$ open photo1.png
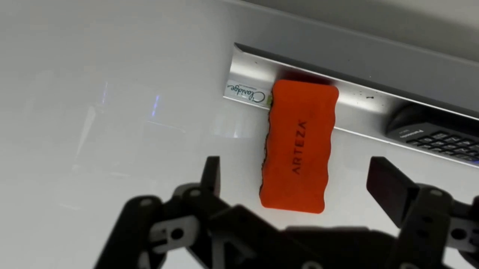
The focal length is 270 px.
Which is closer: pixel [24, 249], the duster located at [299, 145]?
the duster located at [299, 145]

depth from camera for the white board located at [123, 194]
29.3 cm

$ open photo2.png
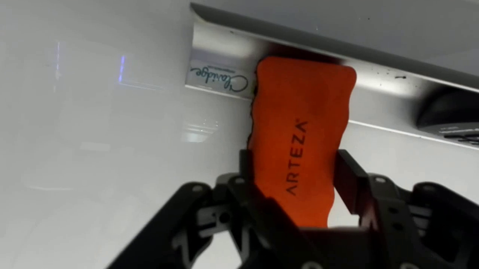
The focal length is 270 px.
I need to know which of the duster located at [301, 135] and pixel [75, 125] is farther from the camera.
pixel [75, 125]

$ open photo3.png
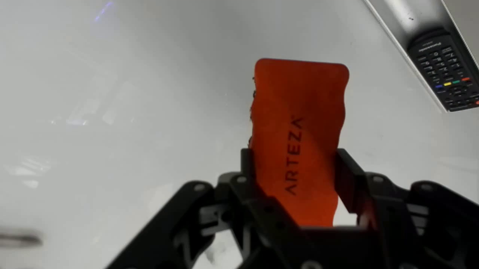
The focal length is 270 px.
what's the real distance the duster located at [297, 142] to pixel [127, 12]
24.3 cm

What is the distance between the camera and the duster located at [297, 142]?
15.9 cm

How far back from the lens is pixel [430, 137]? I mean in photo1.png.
23.4 cm

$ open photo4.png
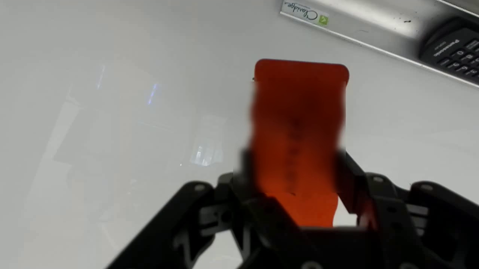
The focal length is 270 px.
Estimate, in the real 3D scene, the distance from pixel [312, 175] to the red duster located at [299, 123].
3.1 cm

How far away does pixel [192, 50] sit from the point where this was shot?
29.0 cm

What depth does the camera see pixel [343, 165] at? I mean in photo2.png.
14.8 cm

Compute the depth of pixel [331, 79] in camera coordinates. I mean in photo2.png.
15.5 cm

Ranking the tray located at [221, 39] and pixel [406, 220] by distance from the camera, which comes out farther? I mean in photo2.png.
the tray located at [221, 39]

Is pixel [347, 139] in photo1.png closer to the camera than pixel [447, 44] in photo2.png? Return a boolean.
false

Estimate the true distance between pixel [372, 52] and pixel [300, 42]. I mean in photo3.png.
11.3 cm

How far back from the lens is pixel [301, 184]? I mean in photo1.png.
23.5 cm

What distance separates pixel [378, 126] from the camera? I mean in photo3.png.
43.6 cm

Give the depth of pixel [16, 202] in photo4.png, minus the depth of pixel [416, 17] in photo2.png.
17.1 cm

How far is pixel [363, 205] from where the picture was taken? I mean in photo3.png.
12.0 cm

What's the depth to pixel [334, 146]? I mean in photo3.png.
15.9 cm

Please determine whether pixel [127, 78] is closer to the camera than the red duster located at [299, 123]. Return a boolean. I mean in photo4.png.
false

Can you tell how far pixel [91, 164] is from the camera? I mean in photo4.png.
32.6 cm

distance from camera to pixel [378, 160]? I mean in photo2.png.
22.0 cm

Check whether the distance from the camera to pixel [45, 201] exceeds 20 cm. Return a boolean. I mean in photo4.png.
true

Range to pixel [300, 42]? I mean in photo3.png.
34.6 cm

